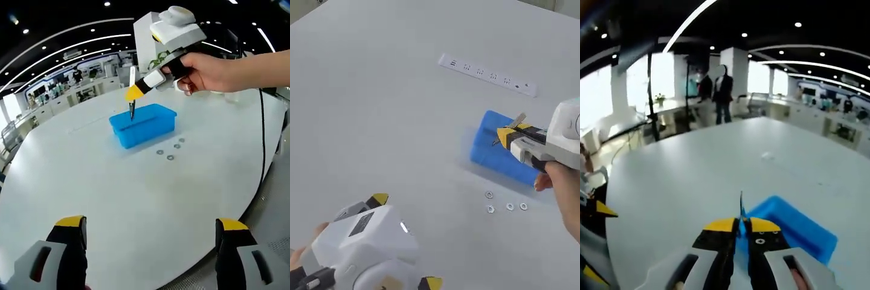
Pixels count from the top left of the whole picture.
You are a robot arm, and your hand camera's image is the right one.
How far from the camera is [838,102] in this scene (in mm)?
3043

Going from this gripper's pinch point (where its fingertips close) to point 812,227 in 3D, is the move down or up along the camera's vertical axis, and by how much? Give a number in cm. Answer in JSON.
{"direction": "down", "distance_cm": 7.9}

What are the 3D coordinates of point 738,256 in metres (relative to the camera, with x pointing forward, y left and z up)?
(0.165, -0.017, -0.199)

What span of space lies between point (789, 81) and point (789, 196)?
587.2 centimetres

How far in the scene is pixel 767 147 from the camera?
0.55 meters

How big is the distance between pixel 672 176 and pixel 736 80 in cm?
400.2

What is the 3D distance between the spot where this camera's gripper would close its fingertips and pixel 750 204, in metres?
0.18

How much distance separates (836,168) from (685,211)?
0.58 metres

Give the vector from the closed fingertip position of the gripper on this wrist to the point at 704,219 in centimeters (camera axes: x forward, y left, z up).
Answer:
(12.7, 7.0, -9.1)

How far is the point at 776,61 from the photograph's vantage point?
398.4 centimetres

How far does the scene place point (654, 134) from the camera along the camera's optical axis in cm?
85.1

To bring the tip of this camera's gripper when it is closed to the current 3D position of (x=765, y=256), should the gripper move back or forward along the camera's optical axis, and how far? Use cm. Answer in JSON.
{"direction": "back", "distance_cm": 7.7}

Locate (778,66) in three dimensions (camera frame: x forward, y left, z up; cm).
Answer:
(438.5, -210.5, 343.2)

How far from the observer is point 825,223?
0.19 m

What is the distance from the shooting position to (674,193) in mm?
318

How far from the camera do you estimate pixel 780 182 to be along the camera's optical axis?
0.35m

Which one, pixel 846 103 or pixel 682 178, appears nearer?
pixel 682 178

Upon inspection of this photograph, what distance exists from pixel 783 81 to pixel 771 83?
650 millimetres

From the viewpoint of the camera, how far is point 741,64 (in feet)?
11.88

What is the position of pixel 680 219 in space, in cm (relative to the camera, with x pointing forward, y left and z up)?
(24.3, 10.6, -16.4)

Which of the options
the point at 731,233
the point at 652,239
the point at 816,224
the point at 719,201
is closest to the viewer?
the point at 731,233

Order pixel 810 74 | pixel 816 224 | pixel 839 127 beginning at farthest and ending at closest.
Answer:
pixel 810 74 > pixel 839 127 > pixel 816 224

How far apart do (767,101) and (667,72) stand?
294.1 centimetres

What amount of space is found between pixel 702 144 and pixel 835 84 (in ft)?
18.17

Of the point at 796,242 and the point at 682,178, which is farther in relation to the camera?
the point at 682,178

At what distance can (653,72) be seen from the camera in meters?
2.84

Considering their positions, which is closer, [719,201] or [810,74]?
[719,201]
